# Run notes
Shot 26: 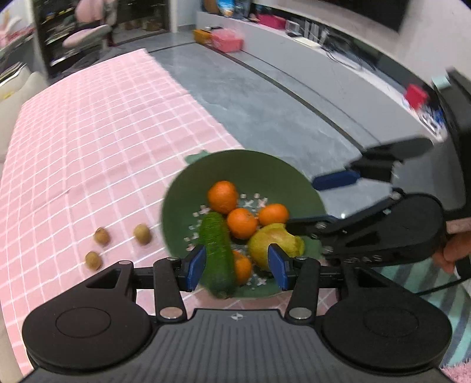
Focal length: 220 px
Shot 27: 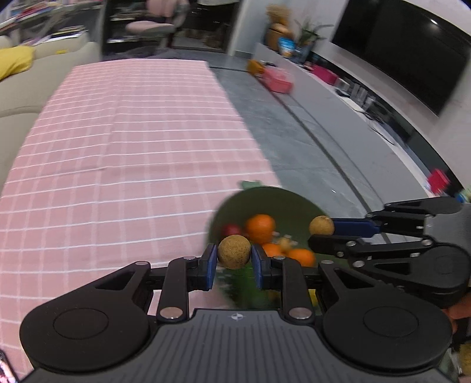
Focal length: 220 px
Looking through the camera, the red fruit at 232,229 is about 11.8 inches away.
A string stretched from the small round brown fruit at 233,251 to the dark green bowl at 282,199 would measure 7.7 inches.
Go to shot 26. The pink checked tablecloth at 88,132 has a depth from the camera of 16.5 inches.
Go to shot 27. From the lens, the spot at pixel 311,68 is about 73.1 inches away.
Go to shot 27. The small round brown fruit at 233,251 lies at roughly 5.7 inches from the camera.
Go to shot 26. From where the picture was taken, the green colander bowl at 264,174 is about 12.5 inches away.
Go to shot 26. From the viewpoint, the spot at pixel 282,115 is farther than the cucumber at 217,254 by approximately 38.8 inches.
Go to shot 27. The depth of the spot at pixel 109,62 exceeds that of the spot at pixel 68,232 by 17.3 inches.
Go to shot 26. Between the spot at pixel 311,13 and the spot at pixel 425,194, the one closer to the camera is the spot at pixel 425,194.
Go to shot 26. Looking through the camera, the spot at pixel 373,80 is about 41.9 inches away.
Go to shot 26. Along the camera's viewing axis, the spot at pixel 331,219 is 6.3 inches out.
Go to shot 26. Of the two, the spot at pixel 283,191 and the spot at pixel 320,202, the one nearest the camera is the spot at pixel 320,202.
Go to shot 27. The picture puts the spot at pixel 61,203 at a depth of 11.1 inches.
